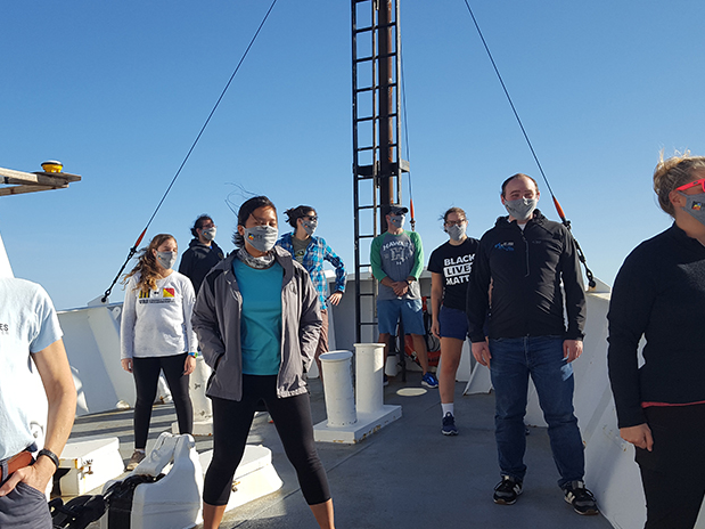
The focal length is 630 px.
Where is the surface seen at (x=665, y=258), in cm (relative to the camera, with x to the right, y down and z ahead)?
(108, -2, 228)

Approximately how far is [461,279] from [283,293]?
282 centimetres

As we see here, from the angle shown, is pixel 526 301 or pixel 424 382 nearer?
pixel 526 301

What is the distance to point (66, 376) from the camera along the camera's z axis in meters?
1.79

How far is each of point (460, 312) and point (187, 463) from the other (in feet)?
9.10

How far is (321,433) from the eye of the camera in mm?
5230

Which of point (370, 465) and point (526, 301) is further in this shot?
point (370, 465)

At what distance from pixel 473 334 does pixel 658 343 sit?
169 cm

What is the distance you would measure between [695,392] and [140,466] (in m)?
2.71

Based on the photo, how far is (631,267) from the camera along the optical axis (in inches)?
91.8

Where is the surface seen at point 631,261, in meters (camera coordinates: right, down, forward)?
(0.99, -0.01, 2.34)

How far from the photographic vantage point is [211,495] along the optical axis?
2.96 metres

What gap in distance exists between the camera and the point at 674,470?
86.4 inches

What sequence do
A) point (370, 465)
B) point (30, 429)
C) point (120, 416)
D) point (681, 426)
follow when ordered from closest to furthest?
point (30, 429) < point (681, 426) < point (370, 465) < point (120, 416)

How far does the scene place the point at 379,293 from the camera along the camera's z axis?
7383mm

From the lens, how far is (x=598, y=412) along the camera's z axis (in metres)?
4.46

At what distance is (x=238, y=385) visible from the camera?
2.83m

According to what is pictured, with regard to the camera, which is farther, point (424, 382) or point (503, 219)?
point (424, 382)

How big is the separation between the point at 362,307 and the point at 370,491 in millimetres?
5284

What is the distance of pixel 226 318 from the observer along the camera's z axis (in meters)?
2.89

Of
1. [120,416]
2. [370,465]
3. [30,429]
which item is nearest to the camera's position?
[30,429]

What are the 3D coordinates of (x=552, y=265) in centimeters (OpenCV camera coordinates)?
(115, 1, 374)

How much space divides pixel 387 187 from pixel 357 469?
4798mm
